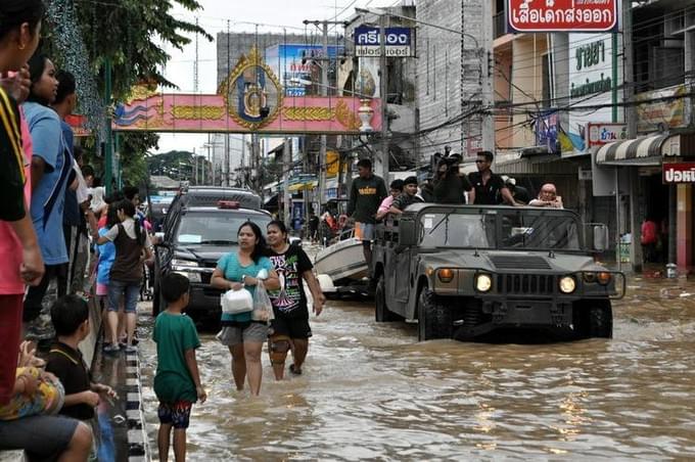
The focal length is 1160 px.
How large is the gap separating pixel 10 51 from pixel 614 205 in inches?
1260

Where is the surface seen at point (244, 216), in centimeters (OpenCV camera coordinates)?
(-150, -22, 1692)

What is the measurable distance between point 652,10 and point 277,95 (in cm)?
1258

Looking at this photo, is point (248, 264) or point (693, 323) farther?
point (693, 323)

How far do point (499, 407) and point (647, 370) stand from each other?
2.80 metres

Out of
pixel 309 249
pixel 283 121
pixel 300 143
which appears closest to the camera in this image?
pixel 283 121

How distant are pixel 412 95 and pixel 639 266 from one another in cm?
2467

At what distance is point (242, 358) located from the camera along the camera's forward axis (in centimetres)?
1021

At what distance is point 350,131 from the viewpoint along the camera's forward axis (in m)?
39.1

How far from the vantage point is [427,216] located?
47.0ft

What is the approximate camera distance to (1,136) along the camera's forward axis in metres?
3.90

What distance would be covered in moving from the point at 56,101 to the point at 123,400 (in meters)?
3.20

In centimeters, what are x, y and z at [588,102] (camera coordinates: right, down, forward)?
(703, -375, 3388)

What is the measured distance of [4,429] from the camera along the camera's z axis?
4414 millimetres

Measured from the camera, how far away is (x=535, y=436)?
852 cm

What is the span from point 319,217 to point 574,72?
2497 cm

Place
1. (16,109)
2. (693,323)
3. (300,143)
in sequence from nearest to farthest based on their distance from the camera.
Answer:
(16,109) → (693,323) → (300,143)

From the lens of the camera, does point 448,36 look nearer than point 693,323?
No

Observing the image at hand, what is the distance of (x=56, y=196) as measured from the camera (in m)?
6.80

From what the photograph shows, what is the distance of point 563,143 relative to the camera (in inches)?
1363

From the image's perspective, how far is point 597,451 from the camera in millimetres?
8047

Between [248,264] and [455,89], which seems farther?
[455,89]

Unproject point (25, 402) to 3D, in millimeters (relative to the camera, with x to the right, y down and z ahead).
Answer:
(-1243, 660, 4469)
